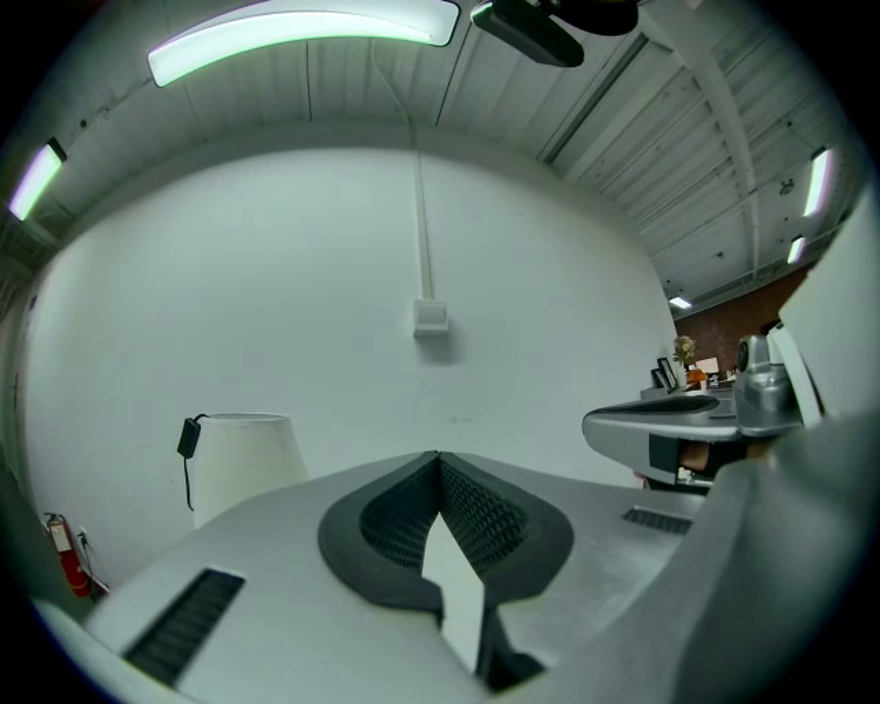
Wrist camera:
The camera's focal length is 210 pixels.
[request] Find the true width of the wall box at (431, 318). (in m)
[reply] 0.081 m.
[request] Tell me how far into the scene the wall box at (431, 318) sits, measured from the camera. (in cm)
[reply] 49.7 cm.
